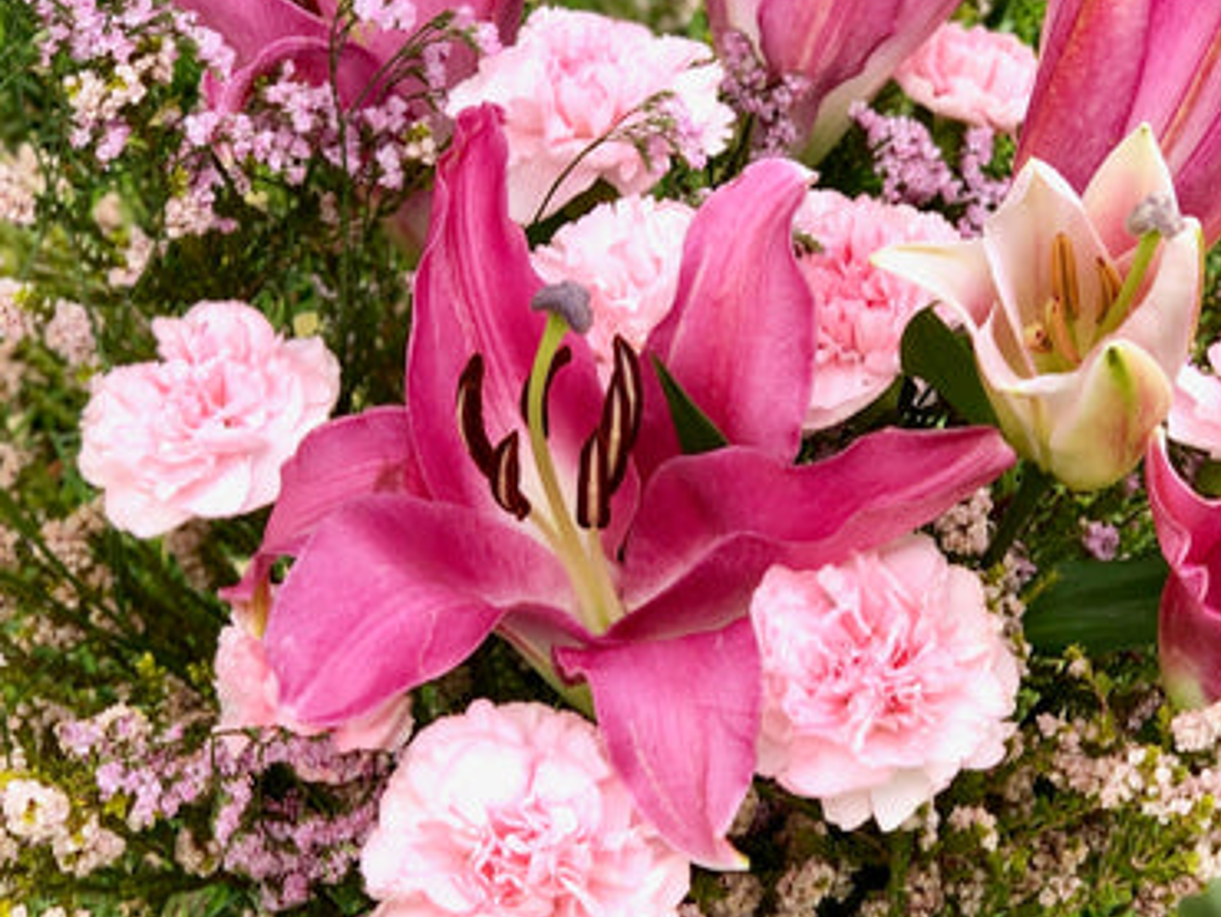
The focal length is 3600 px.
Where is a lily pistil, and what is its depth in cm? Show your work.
Location: (592, 466)
Endpoints: (539, 291), (589, 628)
Size in pixels = √((589 − 539)² + (628 − 291)²) = 341 px
True size ≈ 6.6 cm
Depth = focal length × true size / size in pixels = 3600 × 6.6 / 341 = 69.7 cm
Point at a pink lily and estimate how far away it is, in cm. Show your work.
Location: (592, 493)
Endpoints: (268, 625), (988, 433)
Size in pixels = √((988 − 268)² + (625 − 433)²) = 745 px
True size ≈ 14.3 cm
Depth = focal length × true size / size in pixels = 3600 × 14.3 / 745 = 69.1 cm
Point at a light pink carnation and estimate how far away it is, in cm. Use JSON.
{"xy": [516, 872], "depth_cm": 69.0}
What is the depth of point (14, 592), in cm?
78.5
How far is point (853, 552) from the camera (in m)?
0.696
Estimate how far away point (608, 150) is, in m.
0.730
